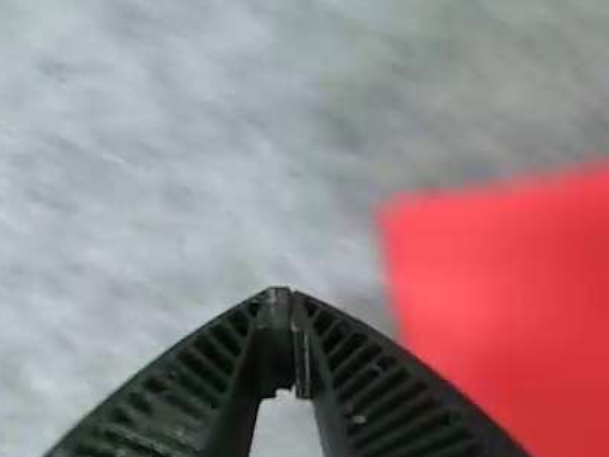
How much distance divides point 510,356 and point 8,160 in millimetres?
117

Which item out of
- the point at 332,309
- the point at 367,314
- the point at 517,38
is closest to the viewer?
the point at 332,309

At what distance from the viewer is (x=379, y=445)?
3.43 inches

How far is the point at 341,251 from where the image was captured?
15.3 centimetres

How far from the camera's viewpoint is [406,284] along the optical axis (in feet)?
0.505

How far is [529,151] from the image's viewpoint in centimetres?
14.4

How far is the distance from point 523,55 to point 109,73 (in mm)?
85

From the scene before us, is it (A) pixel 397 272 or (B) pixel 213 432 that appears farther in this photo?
(A) pixel 397 272

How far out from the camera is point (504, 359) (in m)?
0.154

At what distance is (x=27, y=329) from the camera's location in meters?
0.161

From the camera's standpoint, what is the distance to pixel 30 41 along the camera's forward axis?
13.8 cm

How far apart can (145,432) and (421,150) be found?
8.2cm

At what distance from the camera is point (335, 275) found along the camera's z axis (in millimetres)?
155

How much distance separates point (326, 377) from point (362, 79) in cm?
6.6

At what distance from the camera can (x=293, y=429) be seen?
0.551ft

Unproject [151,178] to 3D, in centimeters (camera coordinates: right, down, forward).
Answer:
(-3.3, -1.1, 14.7)

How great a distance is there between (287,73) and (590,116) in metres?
0.064

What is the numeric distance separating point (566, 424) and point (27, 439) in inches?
4.95

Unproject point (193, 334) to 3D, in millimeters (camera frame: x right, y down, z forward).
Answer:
(-17, 16, 109)

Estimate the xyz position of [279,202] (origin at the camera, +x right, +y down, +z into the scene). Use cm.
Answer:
(-0.5, -0.6, 14.9)

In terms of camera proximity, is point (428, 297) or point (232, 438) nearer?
point (232, 438)

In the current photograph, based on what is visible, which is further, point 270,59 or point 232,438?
point 270,59

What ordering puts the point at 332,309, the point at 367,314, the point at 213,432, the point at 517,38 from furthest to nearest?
the point at 367,314, the point at 517,38, the point at 332,309, the point at 213,432
